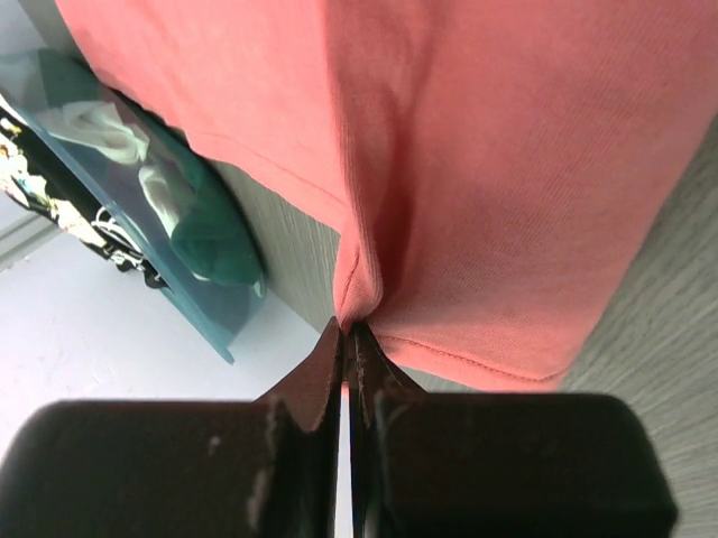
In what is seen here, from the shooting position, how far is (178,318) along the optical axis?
0.50 meters

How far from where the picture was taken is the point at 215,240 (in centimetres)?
33.4

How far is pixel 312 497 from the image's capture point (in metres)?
0.06

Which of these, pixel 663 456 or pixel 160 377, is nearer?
pixel 663 456

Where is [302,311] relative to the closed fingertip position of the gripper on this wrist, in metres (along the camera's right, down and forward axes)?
(-0.054, 0.021, 0.290)

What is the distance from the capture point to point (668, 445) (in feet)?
0.52

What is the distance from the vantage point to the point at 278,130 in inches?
8.32

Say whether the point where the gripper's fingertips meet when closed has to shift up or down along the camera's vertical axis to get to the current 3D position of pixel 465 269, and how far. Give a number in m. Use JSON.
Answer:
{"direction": "up", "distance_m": 0.019}

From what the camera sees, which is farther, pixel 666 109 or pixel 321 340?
pixel 321 340

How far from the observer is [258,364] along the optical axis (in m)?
0.46

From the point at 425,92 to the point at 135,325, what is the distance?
47.2 cm

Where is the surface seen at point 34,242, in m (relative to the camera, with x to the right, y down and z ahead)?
(-0.415, -0.037, 0.555)

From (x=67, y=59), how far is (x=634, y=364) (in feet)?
1.60

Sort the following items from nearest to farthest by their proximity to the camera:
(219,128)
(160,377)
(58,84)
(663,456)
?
(663,456) < (219,128) < (58,84) < (160,377)

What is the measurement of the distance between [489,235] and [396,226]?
0.112ft

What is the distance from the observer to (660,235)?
0.11 metres

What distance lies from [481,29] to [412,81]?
2.8cm

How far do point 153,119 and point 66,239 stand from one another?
0.32 m

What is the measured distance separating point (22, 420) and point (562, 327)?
520mm

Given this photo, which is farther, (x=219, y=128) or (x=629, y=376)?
(x=219, y=128)

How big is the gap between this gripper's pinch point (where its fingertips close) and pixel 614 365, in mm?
92

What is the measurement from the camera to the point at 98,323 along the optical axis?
499 millimetres

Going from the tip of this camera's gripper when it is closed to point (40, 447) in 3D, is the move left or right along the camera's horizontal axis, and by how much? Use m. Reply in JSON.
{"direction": "left", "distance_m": 0.019}

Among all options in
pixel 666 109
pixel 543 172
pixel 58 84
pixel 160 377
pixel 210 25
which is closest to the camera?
pixel 666 109

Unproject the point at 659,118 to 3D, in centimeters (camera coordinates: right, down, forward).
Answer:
(6.2, -3.2, 9.0)

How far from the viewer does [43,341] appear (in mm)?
488

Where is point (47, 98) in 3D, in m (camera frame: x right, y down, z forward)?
(-0.241, -0.134, 0.336)
